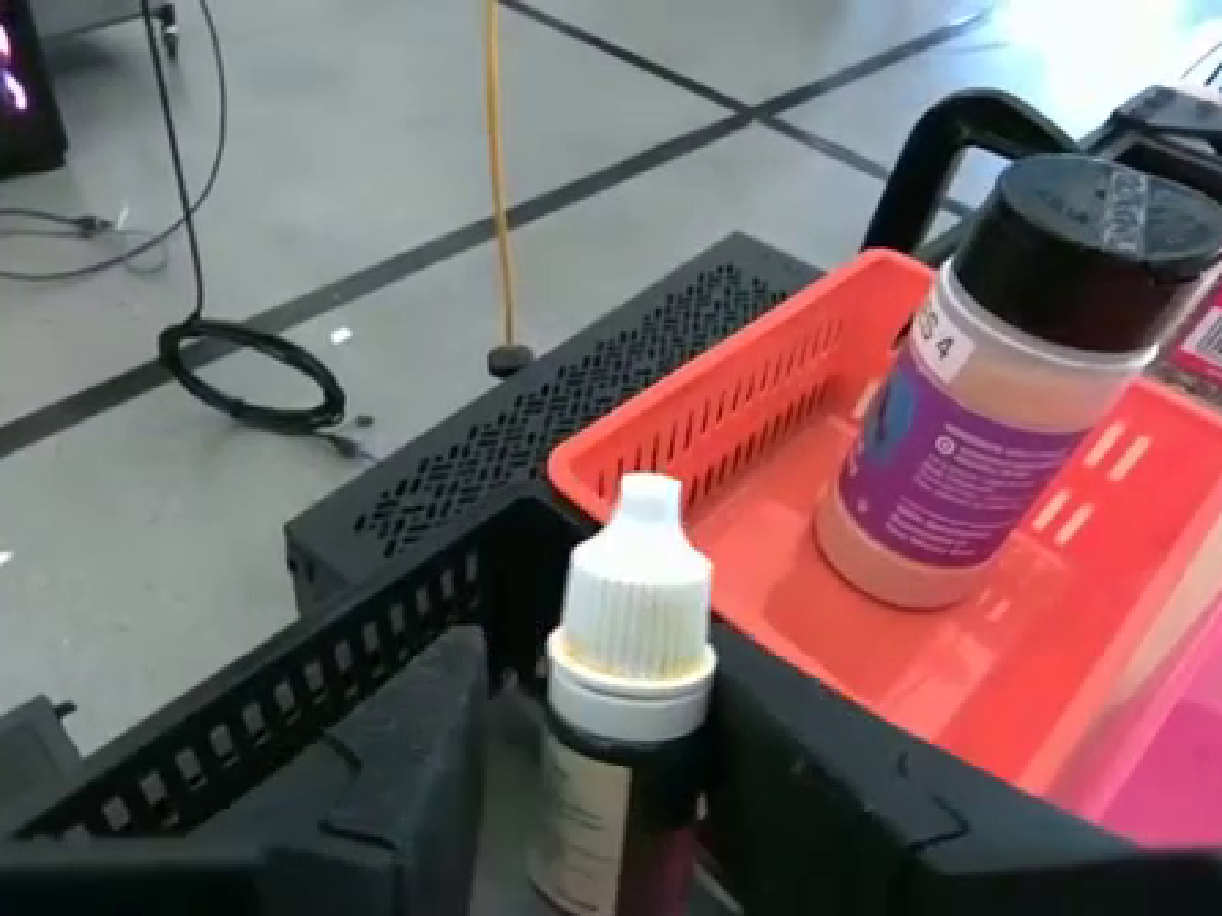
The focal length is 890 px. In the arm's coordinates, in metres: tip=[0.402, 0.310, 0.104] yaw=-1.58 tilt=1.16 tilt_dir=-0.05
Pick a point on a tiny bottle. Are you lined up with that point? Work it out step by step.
Tiny bottle: at (616, 695)
Where the gripper would land if lowered vertically: (581, 655)
Gap right in the image ≈ 0.001 m
Gap up in the image ≈ -0.015 m
Image right, in the arm's axes = (cos(yaw), sin(yaw)) = (cos(-1.58), sin(-1.58)) = (-0.009, -1.000)
Image up, in the arm's axes = (-sin(yaw), cos(yaw)) = (1.000, -0.009)
Move = gap right × image right + gap up × image up = 0.001 × (-0.009, -1.000) + (-0.015) × (1.000, -0.009) = (-0.015, -0.001) m
Target = tip + move = (0.402, 0.310) + (-0.015, -0.001) = (0.387, 0.309) m
Distance to move = √((-0.015)² + (-0.001)²) = 0.015 m
Lined up (within 0.02 m)? 0.015 < 0.02, so yes
